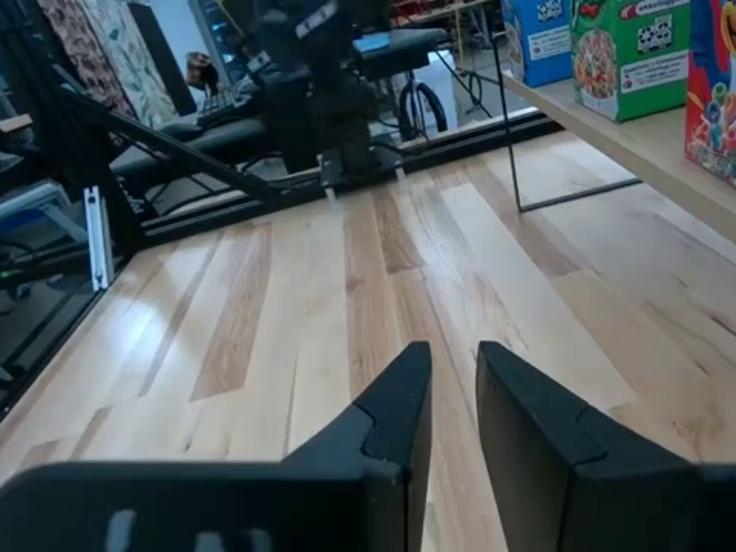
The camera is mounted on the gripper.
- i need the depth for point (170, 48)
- It's about 526.8 cm away.
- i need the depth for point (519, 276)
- It's about 43.1 cm away.
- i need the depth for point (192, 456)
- It's about 35.4 cm away.
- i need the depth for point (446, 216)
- It's about 58.1 cm away.
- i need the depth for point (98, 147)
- It's about 72.3 cm away.
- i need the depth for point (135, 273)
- It's about 70.3 cm away.
